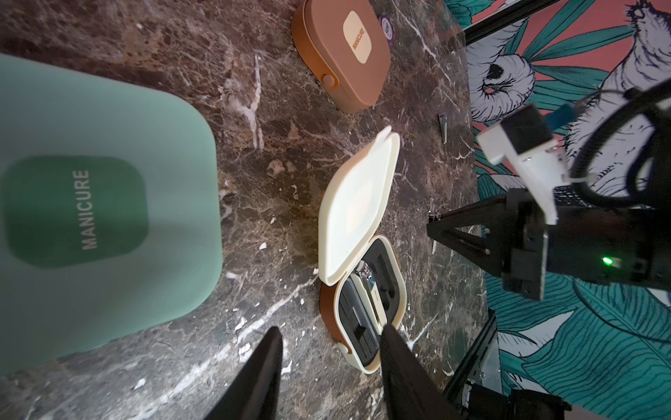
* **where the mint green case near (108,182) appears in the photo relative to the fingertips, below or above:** above
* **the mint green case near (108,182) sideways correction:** 9cm left
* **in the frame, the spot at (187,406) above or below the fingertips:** below
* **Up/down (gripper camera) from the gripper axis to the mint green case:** up
